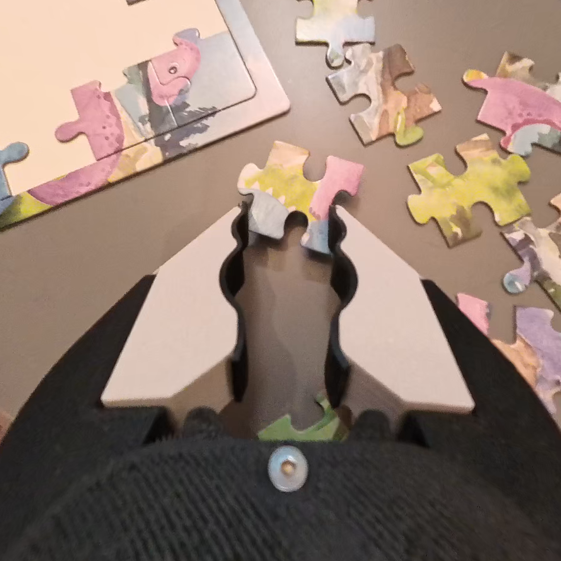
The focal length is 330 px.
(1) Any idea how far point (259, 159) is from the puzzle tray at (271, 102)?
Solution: 0.033 m.
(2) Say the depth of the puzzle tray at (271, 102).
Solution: 0.170 m.
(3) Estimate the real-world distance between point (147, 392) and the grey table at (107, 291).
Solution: 0.117 m.
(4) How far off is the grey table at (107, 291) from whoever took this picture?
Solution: 0.168 m.
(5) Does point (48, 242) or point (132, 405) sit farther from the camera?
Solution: Point (48, 242).
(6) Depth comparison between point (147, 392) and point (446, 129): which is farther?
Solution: Point (446, 129).
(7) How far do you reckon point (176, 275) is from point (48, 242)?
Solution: 0.120 m.
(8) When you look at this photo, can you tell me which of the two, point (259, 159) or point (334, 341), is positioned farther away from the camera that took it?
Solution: Point (259, 159).
